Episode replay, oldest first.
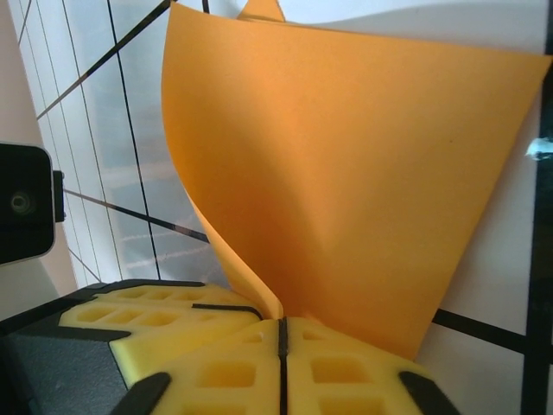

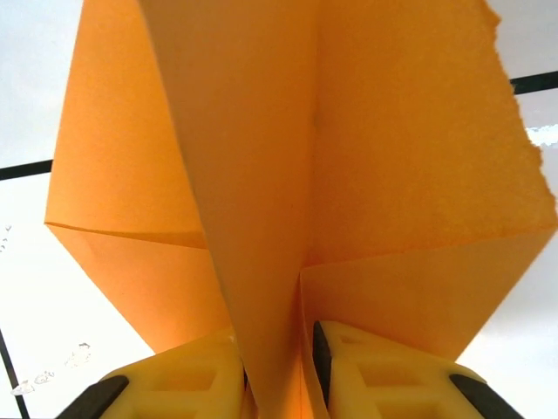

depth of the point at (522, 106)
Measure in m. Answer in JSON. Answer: {"result_m": 0.09}
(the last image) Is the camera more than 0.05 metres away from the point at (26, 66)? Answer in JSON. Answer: {"result": true}
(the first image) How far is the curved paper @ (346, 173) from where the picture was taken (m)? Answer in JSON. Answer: {"result_m": 0.08}
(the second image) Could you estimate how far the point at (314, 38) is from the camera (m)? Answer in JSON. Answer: {"result_m": 0.09}
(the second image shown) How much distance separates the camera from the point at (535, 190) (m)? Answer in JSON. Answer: {"result_m": 0.09}
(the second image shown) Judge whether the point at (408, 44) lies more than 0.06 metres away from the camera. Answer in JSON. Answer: {"result": true}
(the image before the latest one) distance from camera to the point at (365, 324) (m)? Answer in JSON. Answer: {"result_m": 0.09}
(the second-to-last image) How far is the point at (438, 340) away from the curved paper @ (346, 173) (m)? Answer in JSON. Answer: {"result_m": 0.04}
